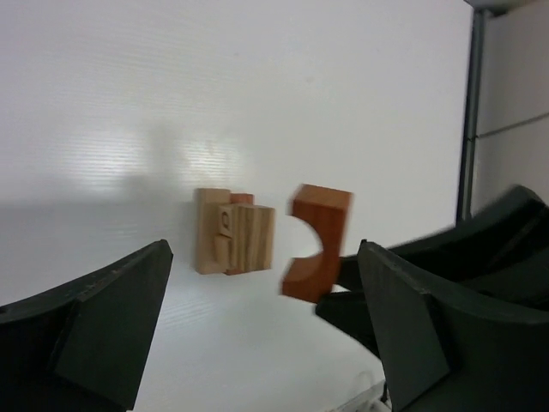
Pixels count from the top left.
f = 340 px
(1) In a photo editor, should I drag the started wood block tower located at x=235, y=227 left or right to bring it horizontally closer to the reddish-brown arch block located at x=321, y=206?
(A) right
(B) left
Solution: (A)
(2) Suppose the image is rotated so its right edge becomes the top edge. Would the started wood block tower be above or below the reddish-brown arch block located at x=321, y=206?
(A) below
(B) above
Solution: (A)
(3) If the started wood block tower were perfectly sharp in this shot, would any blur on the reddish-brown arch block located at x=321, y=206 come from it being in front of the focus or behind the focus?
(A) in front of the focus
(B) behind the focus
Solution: (A)
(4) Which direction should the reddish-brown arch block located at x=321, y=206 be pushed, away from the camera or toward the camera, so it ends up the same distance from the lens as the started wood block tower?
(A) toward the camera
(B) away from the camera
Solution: (B)
